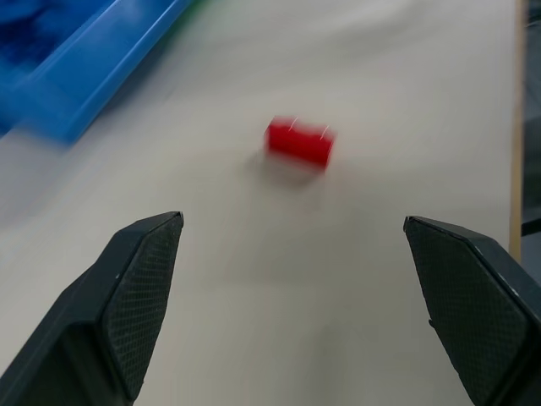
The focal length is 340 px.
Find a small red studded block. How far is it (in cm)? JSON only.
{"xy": [292, 139], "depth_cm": 16.3}
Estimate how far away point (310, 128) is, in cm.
17.5
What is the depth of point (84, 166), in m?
0.185
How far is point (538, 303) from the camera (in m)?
0.058
